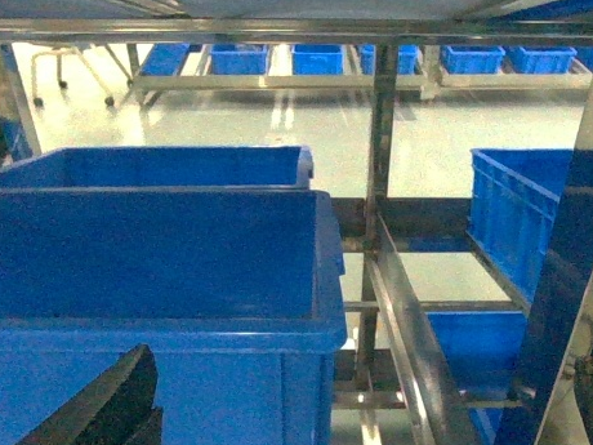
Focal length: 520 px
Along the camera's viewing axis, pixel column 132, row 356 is four inches out.
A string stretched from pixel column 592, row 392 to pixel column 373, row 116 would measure thirty-four inches.
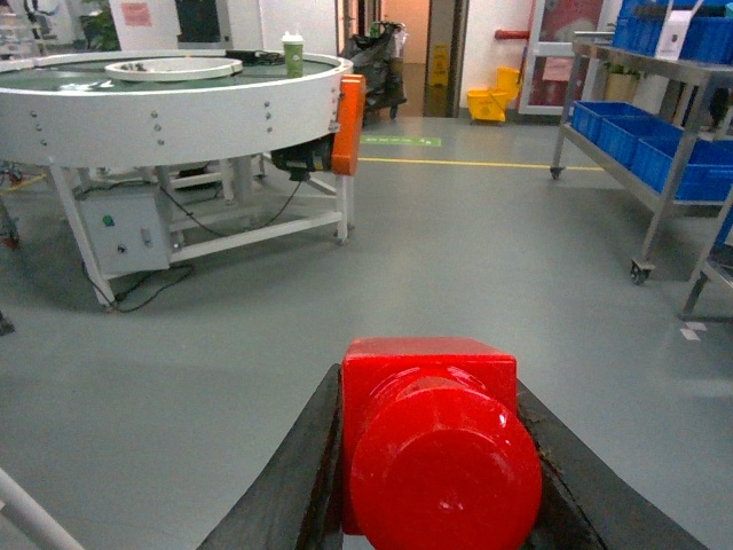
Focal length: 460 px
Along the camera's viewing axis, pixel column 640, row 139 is eighty-six inches out.
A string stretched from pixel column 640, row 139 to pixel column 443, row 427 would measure one hundred two inches.
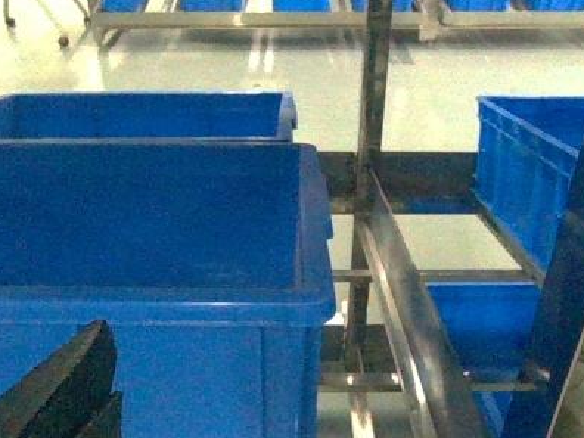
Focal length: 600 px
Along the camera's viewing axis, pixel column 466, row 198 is thirty-nine inches out.
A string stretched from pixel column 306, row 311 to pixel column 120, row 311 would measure four inches.
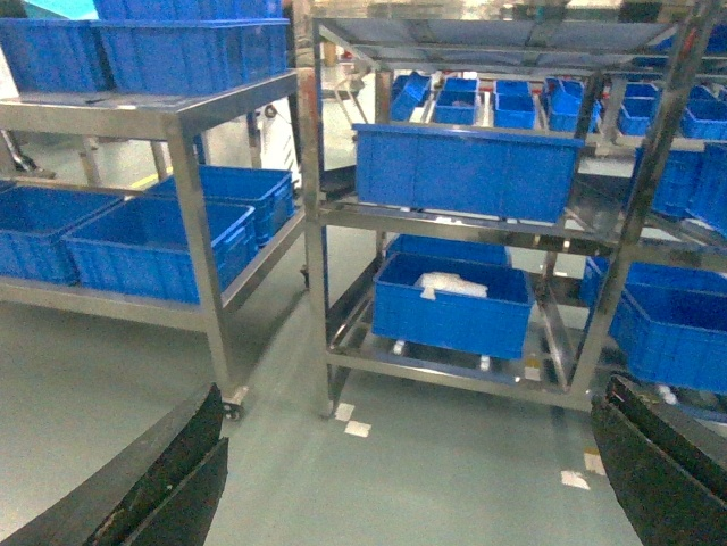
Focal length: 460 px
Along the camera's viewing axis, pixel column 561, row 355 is fifty-three inches out.
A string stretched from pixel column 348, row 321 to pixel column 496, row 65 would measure thirty-four inches.
